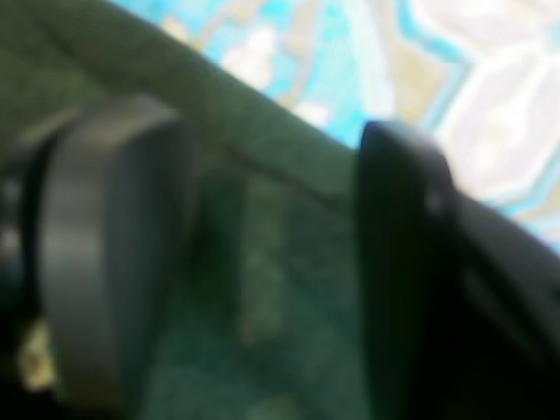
the point at column 285, row 271 distance to camera (millimeters): 173
the point at column 320, row 45 range from camera (millimeters): 190
viewer distance to the point at column 463, row 45 (millimeters): 189
the point at column 232, row 146 depth from viewpoint (millimeters): 184
the point at column 211, row 257 distance to camera (millimeters): 175
the point at column 324, row 93 camera depth (millimeters): 192
